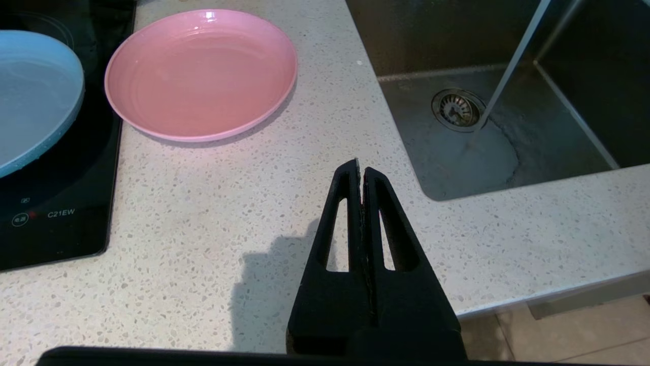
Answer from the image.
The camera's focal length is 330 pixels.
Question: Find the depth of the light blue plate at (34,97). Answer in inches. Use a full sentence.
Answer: In camera coordinates, the light blue plate at (34,97) has a depth of 12.9 inches.

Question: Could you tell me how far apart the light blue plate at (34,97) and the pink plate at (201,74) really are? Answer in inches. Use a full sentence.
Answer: The real-world distance between the light blue plate at (34,97) and the pink plate at (201,74) is approximately 6.4 inches.

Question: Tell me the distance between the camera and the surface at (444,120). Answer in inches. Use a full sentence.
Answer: The surface at (444,120) has a depth from the camera of 25.0 inches.

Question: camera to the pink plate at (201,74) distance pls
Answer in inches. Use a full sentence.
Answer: In camera coordinates, the pink plate at (201,74) has a depth of 14.3 inches.

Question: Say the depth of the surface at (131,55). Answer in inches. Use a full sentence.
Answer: The picture puts the surface at (131,55) at a depth of 14.1 inches.

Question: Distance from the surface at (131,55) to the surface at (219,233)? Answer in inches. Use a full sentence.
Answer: The distance separating the surface at (219,233) and the surface at (131,55) is roughly 9.3 inches.

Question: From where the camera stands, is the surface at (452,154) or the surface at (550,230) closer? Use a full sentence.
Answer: Between the surface at (550,230) and the surface at (452,154), the nearer to the camera turns out to be the surface at (550,230).

